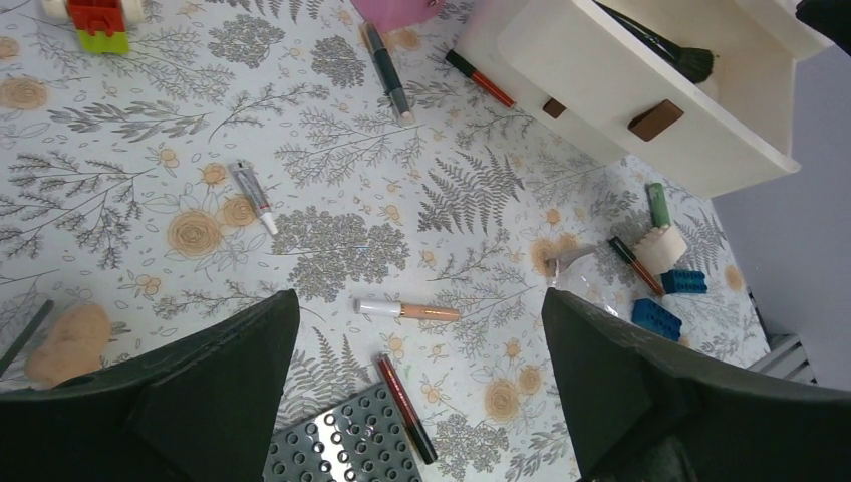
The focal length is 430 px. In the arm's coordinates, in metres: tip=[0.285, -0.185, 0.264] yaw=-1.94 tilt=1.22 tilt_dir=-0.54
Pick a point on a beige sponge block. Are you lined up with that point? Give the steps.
Beige sponge block: pixel (66, 356)
Spot straight below the gripper: (298, 350)
Error right in the picture ≈ -0.150 m
Error up in the picture ≈ -0.013 m
Picture right, in the arm's axes = (cos(yaw), sin(yaw)) = (cos(-1.94), sin(-1.94)) = (-0.361, -0.933)
Picture up, in the arm's axes = (-sin(yaw), cos(yaw)) = (0.933, -0.361)
Move = error right · picture right + error up · picture up = -0.150 · (-0.361, -0.933) + (-0.013) · (0.933, -0.361) = (0.042, 0.145) m
New position = tip + move = (0.285, -0.185) + (0.042, 0.145) = (0.327, -0.040) m
Length of the move = √(0.042² + 0.145²) = 0.151 m
Lined up (within 0.02 m)? 0.151 ≥ 0.02, so no
